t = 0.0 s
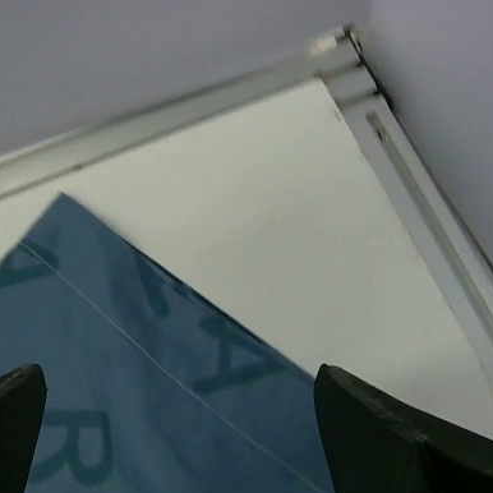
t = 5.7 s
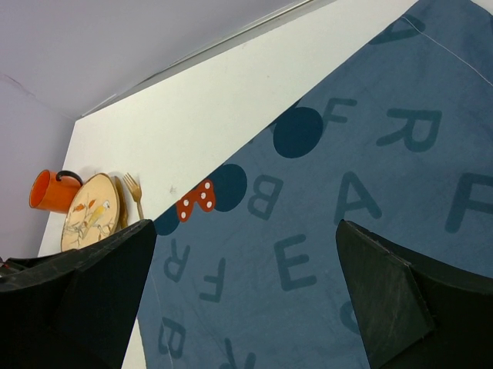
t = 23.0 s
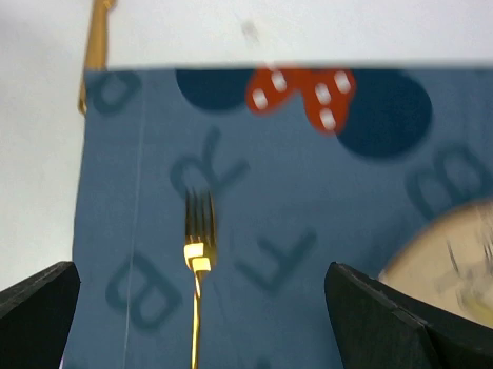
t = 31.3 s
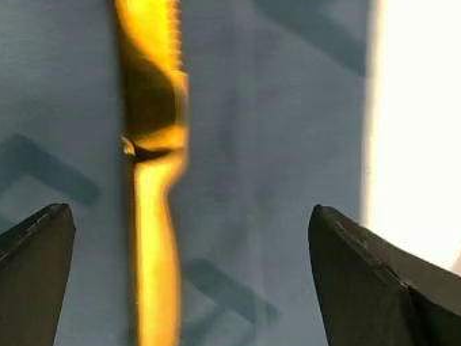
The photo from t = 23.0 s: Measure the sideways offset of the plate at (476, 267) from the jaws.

Just about 18.2cm to the right.

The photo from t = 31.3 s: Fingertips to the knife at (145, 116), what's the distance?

3.1cm.

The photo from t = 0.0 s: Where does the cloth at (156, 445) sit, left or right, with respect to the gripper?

Easy: left.

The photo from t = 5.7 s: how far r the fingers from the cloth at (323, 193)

That's about 21.8cm.

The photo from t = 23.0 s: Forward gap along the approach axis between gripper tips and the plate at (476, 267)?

Approx. 6.9cm.

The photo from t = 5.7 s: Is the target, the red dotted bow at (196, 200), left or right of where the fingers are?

For the red dotted bow at (196, 200), it's left.

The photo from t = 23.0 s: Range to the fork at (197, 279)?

It's 30.9cm away.

